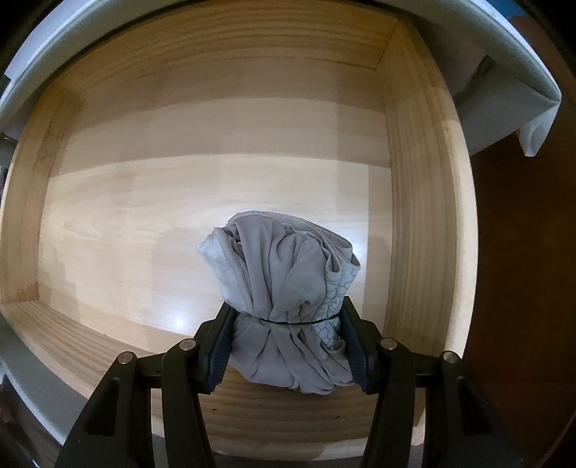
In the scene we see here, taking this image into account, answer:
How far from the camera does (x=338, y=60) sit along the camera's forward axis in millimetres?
170

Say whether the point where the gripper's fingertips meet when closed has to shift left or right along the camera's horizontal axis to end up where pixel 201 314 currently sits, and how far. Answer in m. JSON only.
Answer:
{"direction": "left", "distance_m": 0.070}

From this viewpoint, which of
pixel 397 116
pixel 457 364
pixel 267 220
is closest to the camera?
pixel 457 364

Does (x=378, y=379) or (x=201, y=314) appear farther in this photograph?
(x=201, y=314)

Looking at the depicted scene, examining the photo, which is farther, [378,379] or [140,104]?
[140,104]

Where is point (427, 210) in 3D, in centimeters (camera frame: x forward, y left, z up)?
(11.5, -8.2, 2.0)

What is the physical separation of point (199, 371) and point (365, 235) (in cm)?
14.2

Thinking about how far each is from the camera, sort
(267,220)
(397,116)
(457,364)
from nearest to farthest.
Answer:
1. (457,364)
2. (267,220)
3. (397,116)

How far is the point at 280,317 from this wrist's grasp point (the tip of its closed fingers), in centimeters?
3.5

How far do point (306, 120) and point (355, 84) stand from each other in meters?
0.071

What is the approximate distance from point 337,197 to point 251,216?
86mm

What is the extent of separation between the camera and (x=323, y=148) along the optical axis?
165 millimetres

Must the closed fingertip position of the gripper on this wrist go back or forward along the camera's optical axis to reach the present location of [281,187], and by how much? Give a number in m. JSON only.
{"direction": "forward", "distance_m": 0.034}

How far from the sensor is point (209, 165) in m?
0.162

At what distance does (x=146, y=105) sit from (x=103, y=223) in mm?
126

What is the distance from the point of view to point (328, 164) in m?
0.165

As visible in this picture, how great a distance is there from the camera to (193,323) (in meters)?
0.157

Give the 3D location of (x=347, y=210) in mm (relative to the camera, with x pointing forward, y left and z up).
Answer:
(164, -43, 25)

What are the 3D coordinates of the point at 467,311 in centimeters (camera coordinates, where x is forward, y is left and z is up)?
(8.1, -8.7, -3.4)

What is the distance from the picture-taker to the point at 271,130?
6.47 inches

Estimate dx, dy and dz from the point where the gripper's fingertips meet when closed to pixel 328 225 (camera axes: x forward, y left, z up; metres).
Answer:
(0.033, -0.027, 0.050)

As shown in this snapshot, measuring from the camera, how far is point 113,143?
0.159 meters

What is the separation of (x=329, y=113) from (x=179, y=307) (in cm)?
20.3

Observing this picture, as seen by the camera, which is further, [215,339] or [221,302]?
[221,302]

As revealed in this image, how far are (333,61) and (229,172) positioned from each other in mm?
160

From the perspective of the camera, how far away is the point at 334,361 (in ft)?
0.308

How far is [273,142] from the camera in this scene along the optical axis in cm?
16.4
